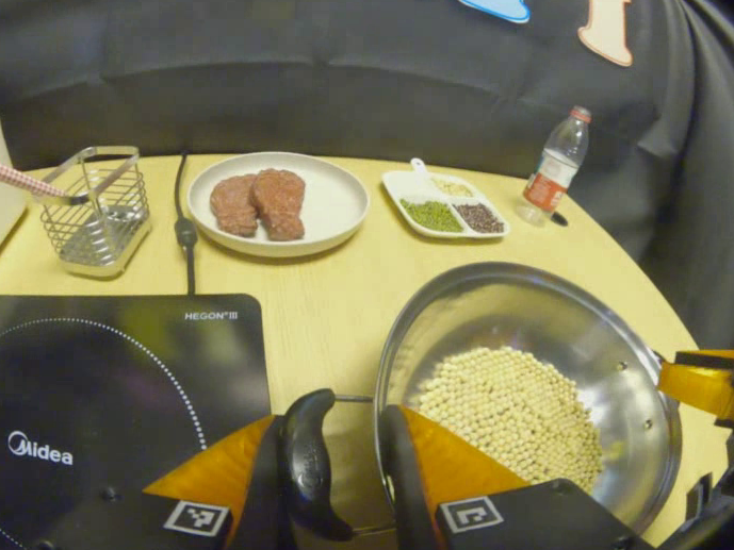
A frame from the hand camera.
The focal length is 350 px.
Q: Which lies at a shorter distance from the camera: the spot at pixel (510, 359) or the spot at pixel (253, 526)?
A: the spot at pixel (253, 526)
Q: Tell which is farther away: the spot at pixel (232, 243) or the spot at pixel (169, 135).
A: the spot at pixel (169, 135)
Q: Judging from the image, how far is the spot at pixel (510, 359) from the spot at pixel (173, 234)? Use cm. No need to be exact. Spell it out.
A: thirty-six centimetres
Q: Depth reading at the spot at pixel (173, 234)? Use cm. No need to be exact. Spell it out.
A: thirty-two centimetres
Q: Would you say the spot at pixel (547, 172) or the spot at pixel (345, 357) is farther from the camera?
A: the spot at pixel (547, 172)
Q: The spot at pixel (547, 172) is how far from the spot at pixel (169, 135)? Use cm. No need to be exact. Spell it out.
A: fifty-nine centimetres
